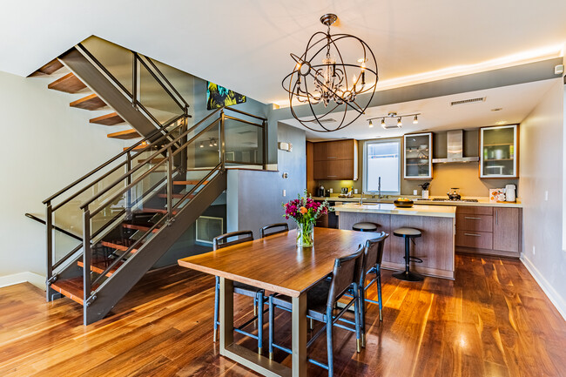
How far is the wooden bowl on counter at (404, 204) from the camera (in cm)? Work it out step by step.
Endpoints: (393, 202), (413, 203)
Physical size ≈ 31.2 cm
Size in the image = √((413 − 393)² + (203 − 202)²) = 20 px
Focal length ≈ 280 px
Depth = focal length × physical size / size in the image = 280 × 31.2 / 20 = 436.8 cm
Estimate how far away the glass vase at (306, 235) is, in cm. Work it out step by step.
Endpoints: (305, 223), (305, 247)
Physical size ≈ 21.0 cm
Size in the image = 247 − 223 = 24 px
Depth = focal length × physical size / size in the image = 280 × 21.0 / 24 = 245.0 cm
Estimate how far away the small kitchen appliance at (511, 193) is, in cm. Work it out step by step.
Endpoints: (510, 184), (510, 202)
Physical size ≈ 33.3 cm
Size in the image = 202 − 184 = 18 px
Depth = focal length × physical size / size in the image = 280 × 33.3 / 18 = 518.0 cm
